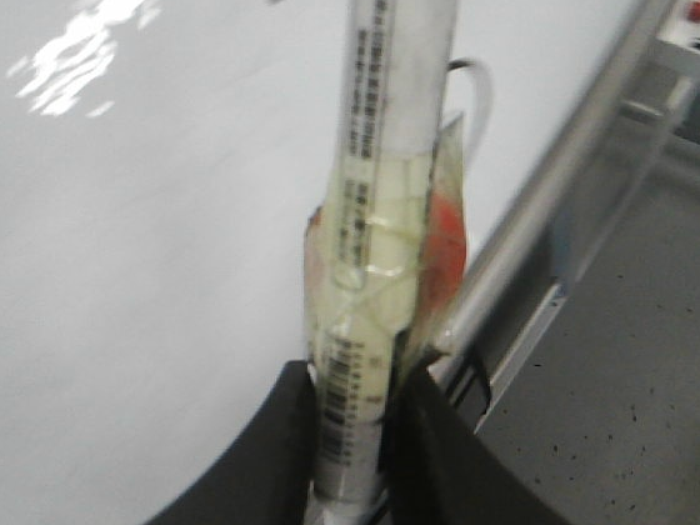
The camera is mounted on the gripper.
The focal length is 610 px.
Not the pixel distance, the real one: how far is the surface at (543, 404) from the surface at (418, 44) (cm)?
Around 104.3 centimeters, point to point.
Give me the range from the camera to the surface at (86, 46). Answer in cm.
Maybe 16.7 centimeters.
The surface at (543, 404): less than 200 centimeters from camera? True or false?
True
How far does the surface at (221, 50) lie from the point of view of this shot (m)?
Somewhere near 0.184 meters.
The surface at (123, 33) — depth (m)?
The surface at (123, 33) sits about 0.171 meters away.
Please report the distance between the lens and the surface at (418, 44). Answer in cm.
7.5 centimeters or so.
